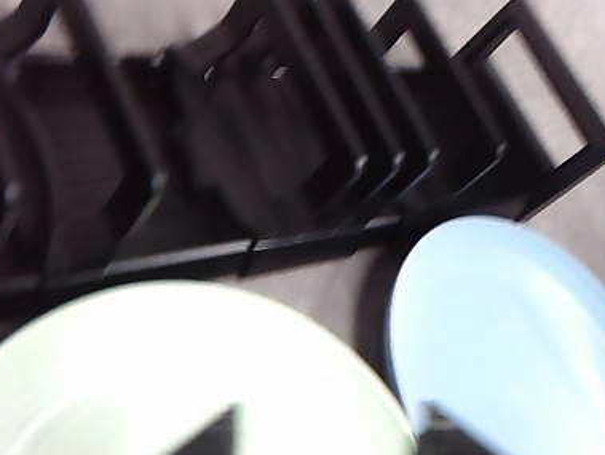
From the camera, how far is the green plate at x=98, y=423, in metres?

It's 0.261 metres away.

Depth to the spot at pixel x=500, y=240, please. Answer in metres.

0.427 metres from the camera.

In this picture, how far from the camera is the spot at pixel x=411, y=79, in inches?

About 15.7 inches from the camera.

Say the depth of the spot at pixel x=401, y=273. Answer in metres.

Roughly 0.361 metres.

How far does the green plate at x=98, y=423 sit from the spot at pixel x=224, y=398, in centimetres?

That's roughly 5.3 centimetres.

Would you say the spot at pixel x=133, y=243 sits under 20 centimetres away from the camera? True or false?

false

